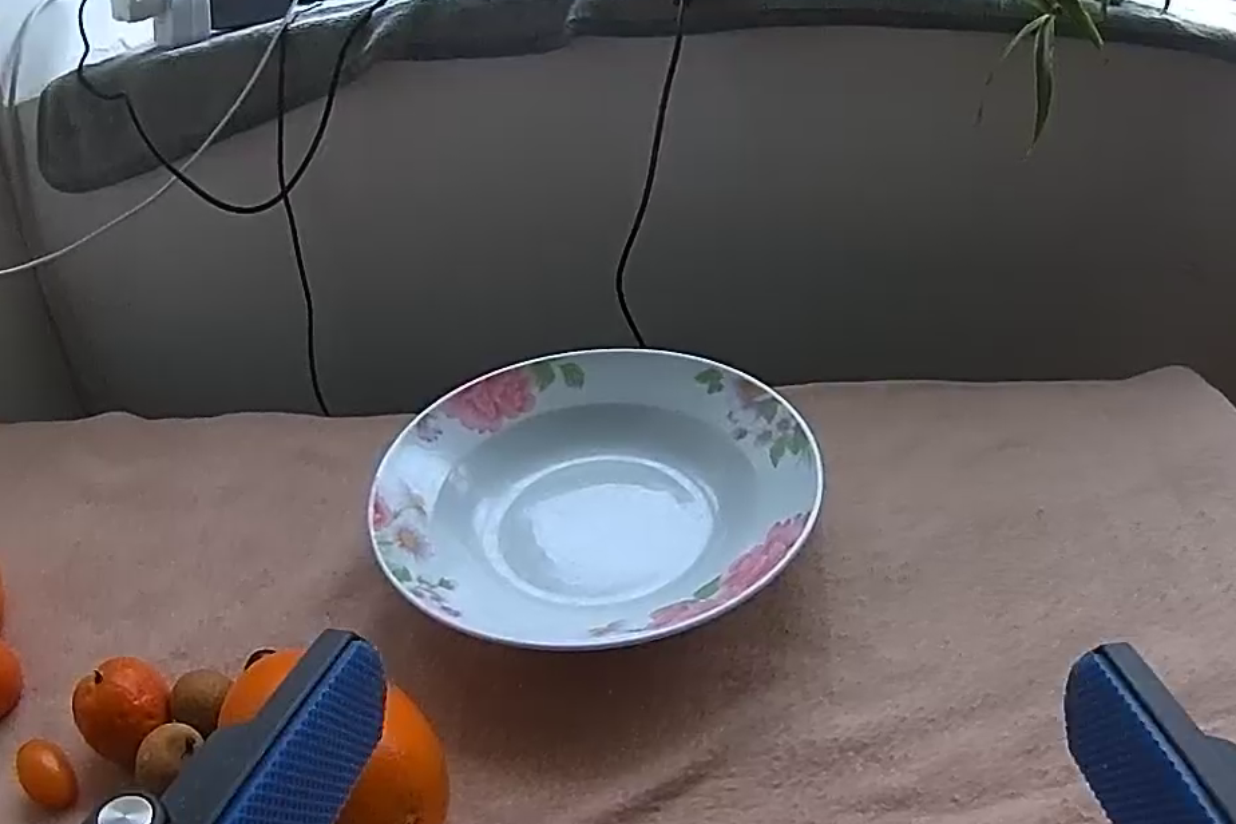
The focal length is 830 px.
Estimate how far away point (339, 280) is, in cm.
50.5
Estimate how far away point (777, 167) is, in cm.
49.4
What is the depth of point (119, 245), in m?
0.480
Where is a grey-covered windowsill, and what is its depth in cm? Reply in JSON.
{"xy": [480, 3], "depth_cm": 43.0}
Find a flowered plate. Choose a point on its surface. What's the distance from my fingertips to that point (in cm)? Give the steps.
Where the fingertips would meet: at (726, 636), depth: about 12.9 cm
Flowered plate: at (591, 498), depth: about 34.4 cm
Forward = object depth - fingertip depth = 34.4 - 12.9 = 21.5 cm
Right of the fingertips: about -5.5 cm
Down from the fingertips: about 0.1 cm
Total distance = sqrt(forward^2 + right^2 + down^2) = sqrt(21.5^2 + (-5.5)^2 + 0.1^2) = 22.2 cm
